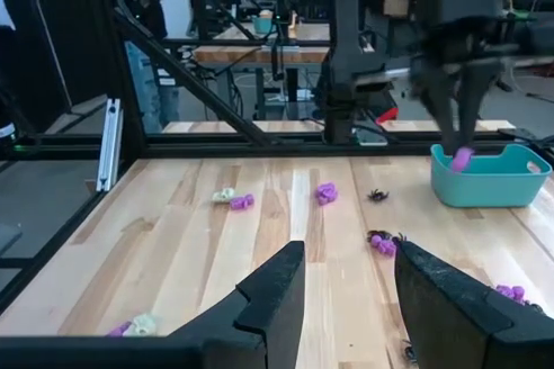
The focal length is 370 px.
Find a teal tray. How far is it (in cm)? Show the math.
Position in the image: (492, 176)
Edge pixels: (431, 176), (548, 176)
Apparent size = 548 - 431 = 117 px
Real size ≈ 15.2 cm
Distance = focal length * real size / apparent size = 370 * 15.2 / 117 = 48.1 cm
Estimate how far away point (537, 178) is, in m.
0.49
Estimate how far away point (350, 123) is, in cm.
64.6
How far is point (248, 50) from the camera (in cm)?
155.5
